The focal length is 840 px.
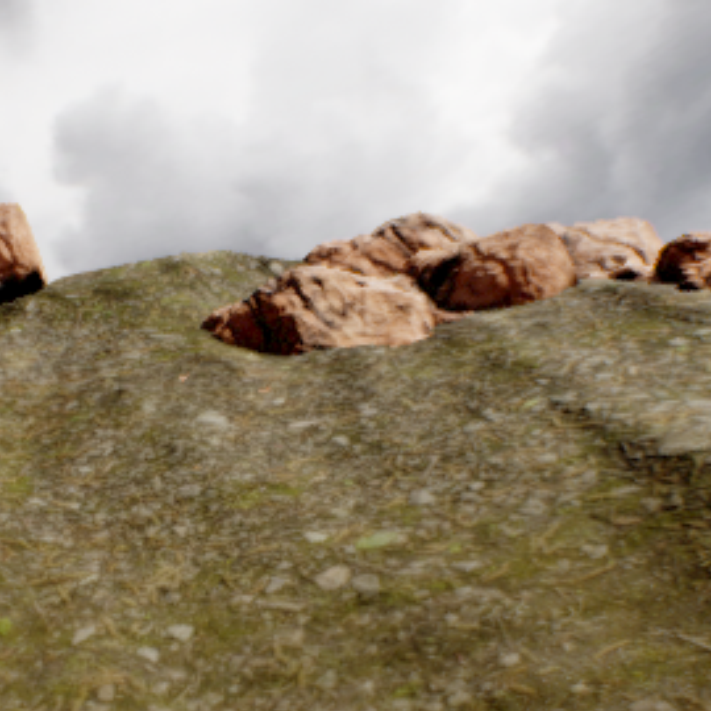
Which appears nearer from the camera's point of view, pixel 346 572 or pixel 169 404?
pixel 346 572

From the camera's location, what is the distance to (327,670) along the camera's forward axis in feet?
79.6

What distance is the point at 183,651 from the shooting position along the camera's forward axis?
1029 inches

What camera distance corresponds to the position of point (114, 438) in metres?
44.3

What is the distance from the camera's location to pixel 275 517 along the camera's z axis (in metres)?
34.2

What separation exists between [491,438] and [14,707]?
22786 millimetres

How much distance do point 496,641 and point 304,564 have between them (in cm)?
868

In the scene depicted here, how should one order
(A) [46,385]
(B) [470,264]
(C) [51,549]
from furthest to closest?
(B) [470,264]
(A) [46,385]
(C) [51,549]

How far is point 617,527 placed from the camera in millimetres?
28646

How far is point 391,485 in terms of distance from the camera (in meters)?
35.8

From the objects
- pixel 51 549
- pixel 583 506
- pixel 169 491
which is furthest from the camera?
pixel 169 491

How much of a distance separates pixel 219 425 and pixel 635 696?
91.9 ft

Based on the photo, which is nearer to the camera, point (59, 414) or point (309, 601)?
point (309, 601)

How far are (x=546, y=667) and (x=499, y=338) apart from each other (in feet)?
99.4

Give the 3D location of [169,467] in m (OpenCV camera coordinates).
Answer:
(-9.09, 5.51, 39.73)

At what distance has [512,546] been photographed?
1142 inches

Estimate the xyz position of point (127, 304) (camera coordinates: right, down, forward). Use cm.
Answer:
(-1961, -420, 7081)

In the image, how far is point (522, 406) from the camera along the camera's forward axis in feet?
131

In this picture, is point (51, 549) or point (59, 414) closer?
point (51, 549)

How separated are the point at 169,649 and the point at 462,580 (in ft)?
32.3

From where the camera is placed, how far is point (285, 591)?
2887cm

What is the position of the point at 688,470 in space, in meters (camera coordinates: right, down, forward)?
(10.74, 4.06, 30.17)

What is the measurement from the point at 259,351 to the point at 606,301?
21975 mm
